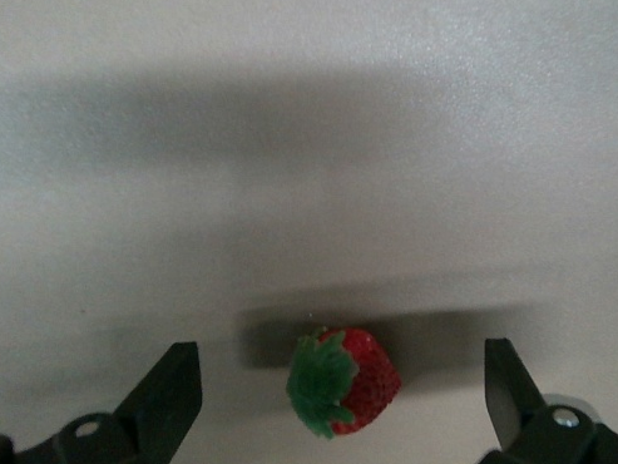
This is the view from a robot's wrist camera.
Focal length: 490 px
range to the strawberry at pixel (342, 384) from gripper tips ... 2.2 cm
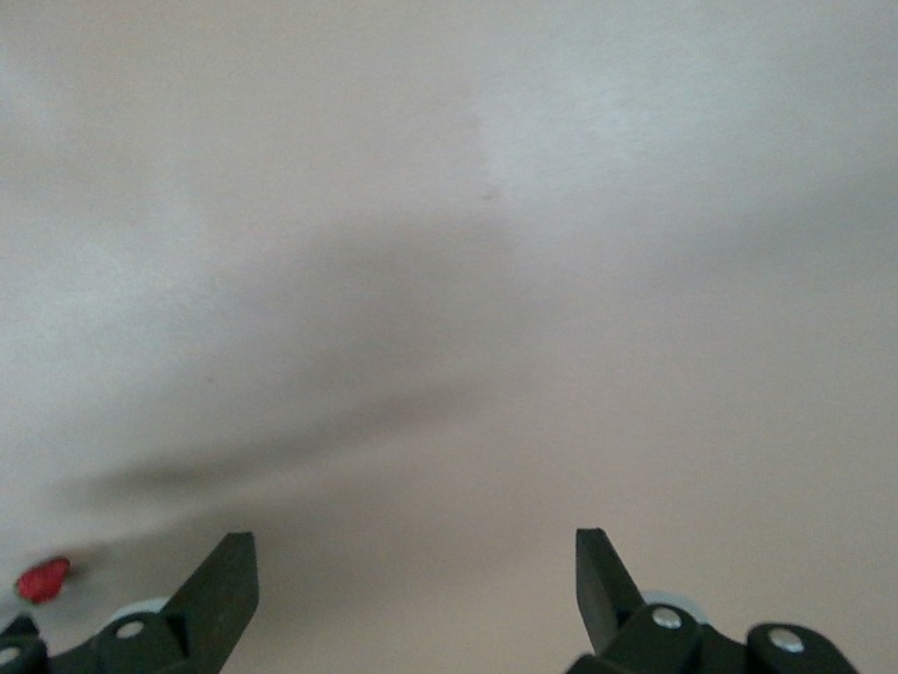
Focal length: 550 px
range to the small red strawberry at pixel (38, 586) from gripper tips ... 44.4 cm
